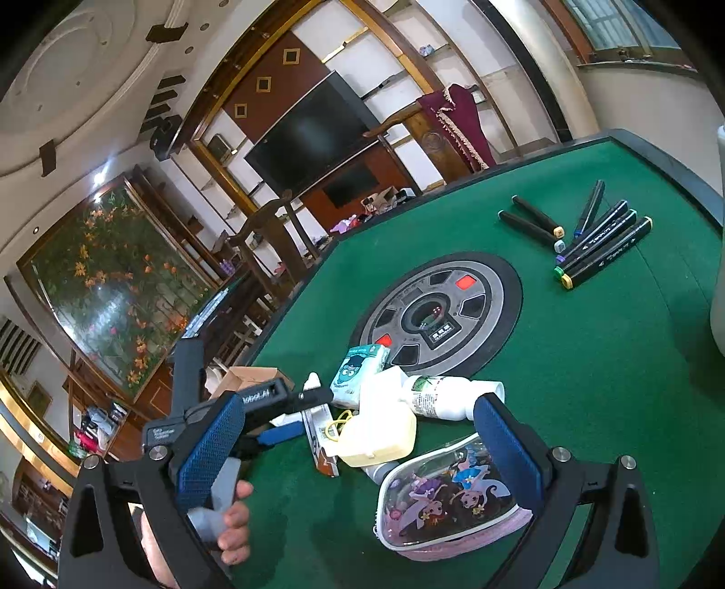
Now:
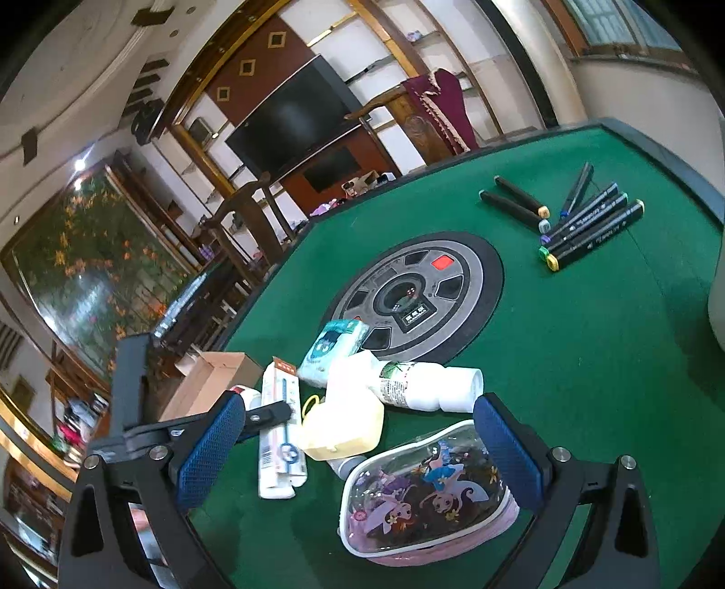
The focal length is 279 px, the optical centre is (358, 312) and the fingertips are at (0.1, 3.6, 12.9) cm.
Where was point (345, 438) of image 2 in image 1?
[382, 445]
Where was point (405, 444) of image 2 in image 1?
[434, 450]
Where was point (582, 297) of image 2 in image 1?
[593, 313]
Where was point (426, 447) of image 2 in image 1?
[454, 452]
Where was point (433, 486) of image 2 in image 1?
[461, 485]
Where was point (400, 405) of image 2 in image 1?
[430, 415]
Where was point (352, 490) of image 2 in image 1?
[387, 492]
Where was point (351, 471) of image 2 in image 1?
[385, 476]
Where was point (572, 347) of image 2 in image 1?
[584, 360]
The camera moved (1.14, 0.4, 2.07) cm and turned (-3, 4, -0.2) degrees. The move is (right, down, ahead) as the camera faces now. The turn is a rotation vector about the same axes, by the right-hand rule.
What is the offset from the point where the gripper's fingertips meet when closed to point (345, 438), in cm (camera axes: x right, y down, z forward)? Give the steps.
Match in image 1: (382, 445)
Lens distortion: too large to triangulate
Depth ≈ 16.6 cm
Right of the camera ≈ -0.9 cm
Down from the camera ≈ 8.0 cm
Offset = (right, down, depth) - fingertips = (-0.9, 8.0, 16.6) - (0.1, 3.6, 12.9) = (-1.0, 4.4, 3.7) cm
Would the fingertips close on that exact spot? no
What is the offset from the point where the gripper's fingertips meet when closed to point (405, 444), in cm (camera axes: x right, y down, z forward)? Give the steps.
Match in image 1: (434, 450)
Lens distortion: too large to triangulate
Depth ≈ 16.5 cm
Right of the camera ≈ 3.0 cm
Down from the camera ≈ 8.5 cm
Offset = (right, down, depth) - fingertips = (3.0, 8.5, 16.5) - (0.1, 3.6, 12.9) = (2.9, 4.9, 3.6) cm
Would the fingertips close on that exact spot? no
